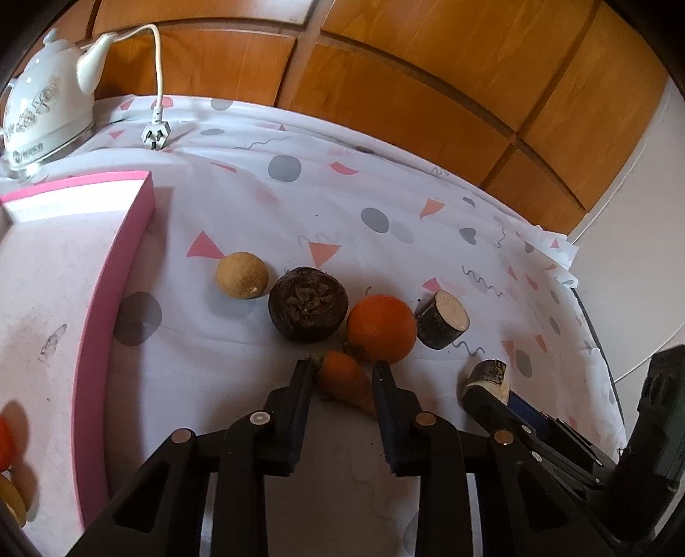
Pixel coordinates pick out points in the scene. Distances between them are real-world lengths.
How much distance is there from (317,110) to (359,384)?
36.4 cm

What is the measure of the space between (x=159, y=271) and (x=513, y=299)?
348 millimetres

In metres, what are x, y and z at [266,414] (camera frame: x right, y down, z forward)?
(-0.024, 0.038, 0.078)

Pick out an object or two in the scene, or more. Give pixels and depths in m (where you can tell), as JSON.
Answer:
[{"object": "white kettle", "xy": [43, 116]}, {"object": "small carrot", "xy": [347, 379], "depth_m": 0.116}, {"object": "pink tray", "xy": [124, 274], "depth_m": 0.105}, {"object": "dark round fruit", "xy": [307, 304], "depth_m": 0.128}, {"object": "tan round fruit", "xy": [242, 274], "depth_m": 0.126}]

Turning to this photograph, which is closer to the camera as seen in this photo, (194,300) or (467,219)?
(194,300)

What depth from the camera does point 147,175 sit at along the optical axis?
0.119 metres

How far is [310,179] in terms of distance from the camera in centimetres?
22.7

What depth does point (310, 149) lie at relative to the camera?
275 millimetres

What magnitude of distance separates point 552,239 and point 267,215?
0.578 m

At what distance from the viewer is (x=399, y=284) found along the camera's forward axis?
201mm

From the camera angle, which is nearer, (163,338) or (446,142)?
(163,338)

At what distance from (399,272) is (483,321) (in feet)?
0.313

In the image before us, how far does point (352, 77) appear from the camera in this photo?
0.877 ft

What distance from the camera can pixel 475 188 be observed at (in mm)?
400

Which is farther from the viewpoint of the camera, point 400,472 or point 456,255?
point 456,255

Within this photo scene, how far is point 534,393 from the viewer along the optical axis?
7.33 inches

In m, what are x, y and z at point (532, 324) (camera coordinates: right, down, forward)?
(0.235, 0.032, 0.258)

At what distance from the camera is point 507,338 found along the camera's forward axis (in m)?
0.217
